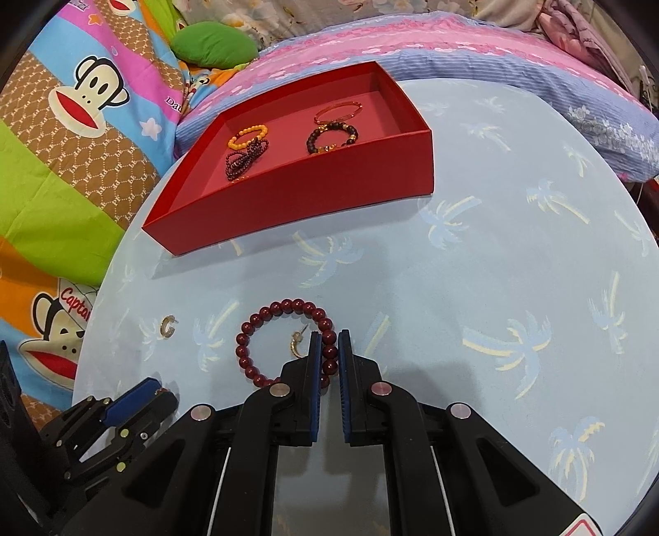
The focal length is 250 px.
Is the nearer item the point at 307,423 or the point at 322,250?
the point at 307,423

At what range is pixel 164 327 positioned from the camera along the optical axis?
180 millimetres

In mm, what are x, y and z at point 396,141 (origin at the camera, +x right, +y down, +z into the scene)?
(36, -76, 125)

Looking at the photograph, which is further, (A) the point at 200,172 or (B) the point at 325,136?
(A) the point at 200,172

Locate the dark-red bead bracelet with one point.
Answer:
(284,344)

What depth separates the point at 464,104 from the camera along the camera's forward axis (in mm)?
213

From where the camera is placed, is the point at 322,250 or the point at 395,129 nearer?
the point at 322,250

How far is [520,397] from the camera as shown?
0.283 ft

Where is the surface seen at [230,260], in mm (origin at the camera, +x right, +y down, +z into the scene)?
(-79, -14, 190)

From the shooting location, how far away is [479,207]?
14.4 cm

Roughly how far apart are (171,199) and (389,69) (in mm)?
367

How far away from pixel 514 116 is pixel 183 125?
604 millimetres

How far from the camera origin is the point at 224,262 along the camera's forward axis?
191 mm

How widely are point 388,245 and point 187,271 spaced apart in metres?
0.172

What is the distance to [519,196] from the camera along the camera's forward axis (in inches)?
5.41

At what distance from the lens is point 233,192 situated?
0.156 meters

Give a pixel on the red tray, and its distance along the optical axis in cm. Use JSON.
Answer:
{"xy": [313, 194], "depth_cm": 16.2}

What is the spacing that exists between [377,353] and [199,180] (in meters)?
0.274

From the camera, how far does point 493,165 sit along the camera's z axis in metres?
0.157
